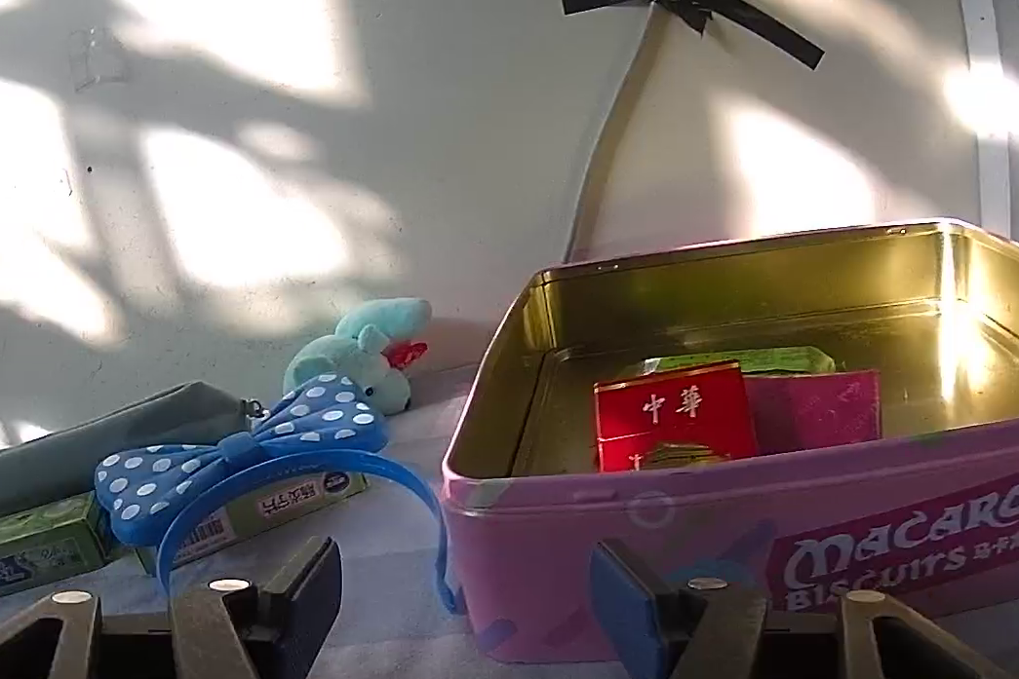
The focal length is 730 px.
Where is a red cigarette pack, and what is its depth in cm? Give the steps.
Position in the image: (676, 420)
Edges: (594, 428), (748, 407)
Apparent size = √((748 - 594)² + (428 - 407)²) = 155 px
Physical size ≈ 5.7 cm
Distance from the camera = focal length × physical size / apparent size = 730 × 5.7 / 155 = 26.8 cm
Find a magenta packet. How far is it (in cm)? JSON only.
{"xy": [817, 410], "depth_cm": 25.6}
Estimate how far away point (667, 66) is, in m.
0.469
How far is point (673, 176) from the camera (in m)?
0.499
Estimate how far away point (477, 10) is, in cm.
45.8
